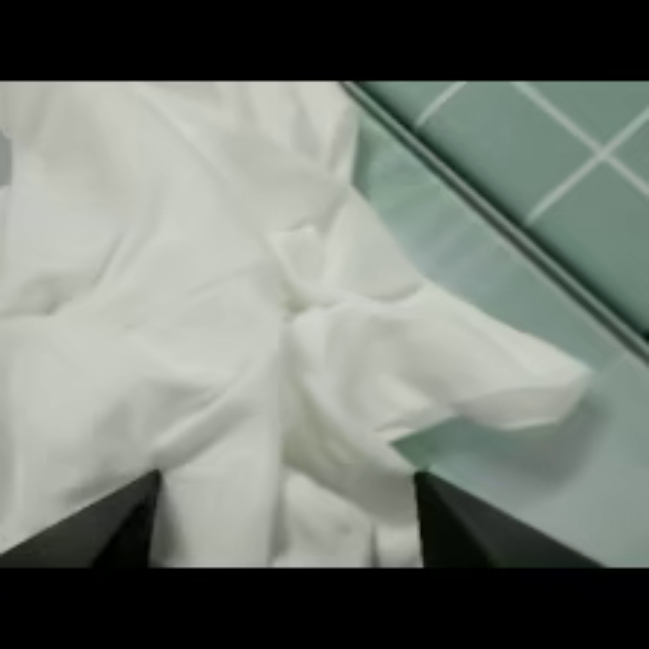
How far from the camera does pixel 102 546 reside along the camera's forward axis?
0.146m

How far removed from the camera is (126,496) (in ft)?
0.570

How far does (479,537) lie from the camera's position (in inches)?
5.89

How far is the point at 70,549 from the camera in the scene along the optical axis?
0.456ft

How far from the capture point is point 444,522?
17.0cm

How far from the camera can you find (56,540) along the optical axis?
5.59 inches
